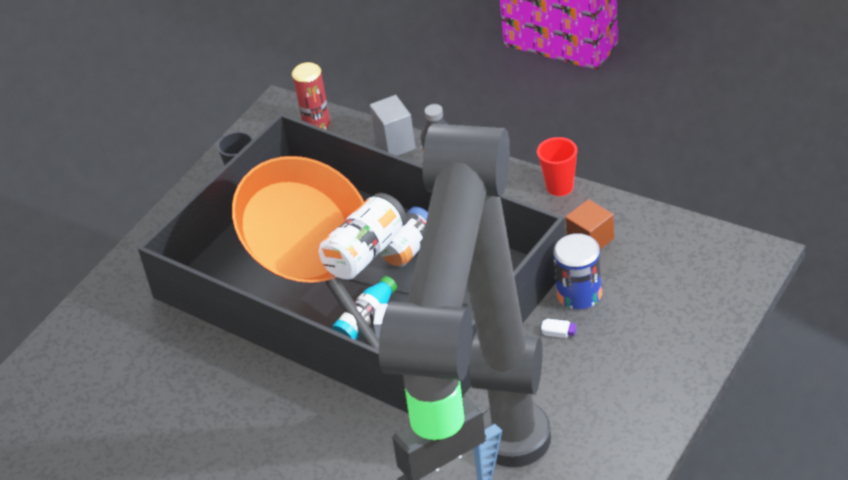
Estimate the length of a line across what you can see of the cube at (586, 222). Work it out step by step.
True span ≈ 8.9 cm
Edge pixels: (570, 213), (613, 238)
Span in the image = √((613 - 570)² + (238 - 213)²) = 50 px
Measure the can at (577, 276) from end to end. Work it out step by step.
True span ≈ 12.6 cm
Edge pixels: (575, 234), (579, 309)
Span in the image = √((579 - 575)² + (309 - 234)²) = 75 px
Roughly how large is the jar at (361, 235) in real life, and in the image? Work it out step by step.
True span ≈ 16.6 cm
Edge pixels: (327, 269), (397, 202)
Span in the image = √((397 - 327)² + (269 - 202)²) = 97 px
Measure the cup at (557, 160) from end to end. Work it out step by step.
True span ≈ 10.1 cm
Edge pixels: (557, 138), (557, 195)
Span in the image = 195 - 138 = 57 px
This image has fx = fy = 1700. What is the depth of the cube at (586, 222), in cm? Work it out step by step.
Distance from the camera = focal length · true span / span in the image = 1700 · 8.9 / 50 = 302.6 cm
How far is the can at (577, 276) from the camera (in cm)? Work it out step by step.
Distance from the camera = focal length · true span / span in the image = 1700 · 12.6 / 75 = 285.6 cm
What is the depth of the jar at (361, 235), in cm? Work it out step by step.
Distance from the camera = focal length · true span / span in the image = 1700 · 16.6 / 97 = 290.9 cm
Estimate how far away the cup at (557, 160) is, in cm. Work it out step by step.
Distance from the camera = focal length · true span / span in the image = 1700 · 10.1 / 57 = 301.2 cm
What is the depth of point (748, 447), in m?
3.332
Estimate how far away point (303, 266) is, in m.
2.870
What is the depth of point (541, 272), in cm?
280.4
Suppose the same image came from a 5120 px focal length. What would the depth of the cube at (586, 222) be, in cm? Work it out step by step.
Distance from the camera = focal length · true span / span in the image = 5120 · 8.9 / 50 = 911.4 cm
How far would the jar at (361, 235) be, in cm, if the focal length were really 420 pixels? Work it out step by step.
Distance from the camera = focal length · true span / span in the image = 420 · 16.6 / 97 = 71.9 cm
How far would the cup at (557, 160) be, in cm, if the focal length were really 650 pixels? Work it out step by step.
Distance from the camera = focal length · true span / span in the image = 650 · 10.1 / 57 = 115.2 cm
